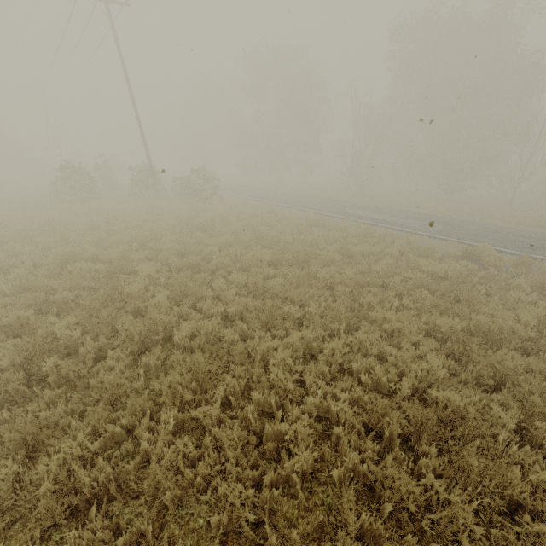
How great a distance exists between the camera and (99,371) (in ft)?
16.1

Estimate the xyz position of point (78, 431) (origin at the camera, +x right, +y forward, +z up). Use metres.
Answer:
(-2.64, 3.71, -2.15)

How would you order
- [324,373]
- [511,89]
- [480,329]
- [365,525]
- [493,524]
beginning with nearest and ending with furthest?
[365,525]
[493,524]
[324,373]
[480,329]
[511,89]

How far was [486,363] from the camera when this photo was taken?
4.82 metres

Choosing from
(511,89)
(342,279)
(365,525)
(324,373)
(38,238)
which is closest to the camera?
(365,525)

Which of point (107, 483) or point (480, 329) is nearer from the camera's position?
point (107, 483)

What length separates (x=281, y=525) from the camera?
287 cm

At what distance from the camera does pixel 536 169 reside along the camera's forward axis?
23219 millimetres

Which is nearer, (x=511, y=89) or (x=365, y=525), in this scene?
(x=365, y=525)

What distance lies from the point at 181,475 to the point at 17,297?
21.7ft

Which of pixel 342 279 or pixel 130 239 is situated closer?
pixel 342 279

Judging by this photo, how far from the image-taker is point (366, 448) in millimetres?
3664

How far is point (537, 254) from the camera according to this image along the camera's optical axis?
38.7 feet

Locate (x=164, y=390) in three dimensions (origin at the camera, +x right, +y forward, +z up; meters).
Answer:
(-1.65, 4.15, -1.78)

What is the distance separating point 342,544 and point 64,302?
7.64 metres

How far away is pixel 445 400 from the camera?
416cm

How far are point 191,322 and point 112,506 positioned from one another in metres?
3.42

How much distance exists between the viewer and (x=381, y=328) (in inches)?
241

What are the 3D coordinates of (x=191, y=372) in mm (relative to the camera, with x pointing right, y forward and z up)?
(-1322, 4430, -1613)
